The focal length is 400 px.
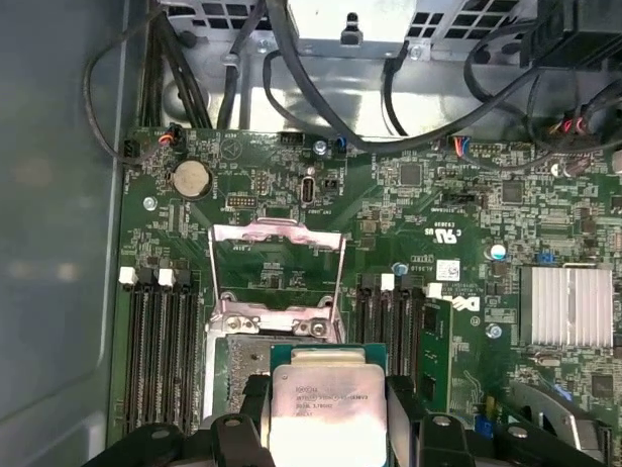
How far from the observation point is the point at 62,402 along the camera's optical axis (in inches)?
7.03

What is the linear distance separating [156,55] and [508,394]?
284mm

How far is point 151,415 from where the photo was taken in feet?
0.703

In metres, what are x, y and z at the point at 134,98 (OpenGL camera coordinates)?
(-0.105, 0.080, -0.235)

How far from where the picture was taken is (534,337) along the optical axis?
21.0 centimetres

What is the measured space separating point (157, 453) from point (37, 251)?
107 millimetres

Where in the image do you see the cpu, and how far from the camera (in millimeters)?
[322, 406], 151 millimeters

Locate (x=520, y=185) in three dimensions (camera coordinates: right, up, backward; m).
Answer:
(0.119, 0.027, -0.228)

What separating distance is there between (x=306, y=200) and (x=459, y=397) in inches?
5.40

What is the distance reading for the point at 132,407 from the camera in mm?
215

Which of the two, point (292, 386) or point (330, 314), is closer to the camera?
point (292, 386)

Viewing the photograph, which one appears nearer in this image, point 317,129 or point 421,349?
point 421,349

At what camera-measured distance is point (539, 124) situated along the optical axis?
24.0 centimetres

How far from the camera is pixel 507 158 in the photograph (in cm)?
22.9

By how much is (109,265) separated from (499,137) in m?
0.236

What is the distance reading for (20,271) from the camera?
5.85 inches

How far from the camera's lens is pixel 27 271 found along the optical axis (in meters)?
0.152

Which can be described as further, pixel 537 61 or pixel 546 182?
pixel 546 182
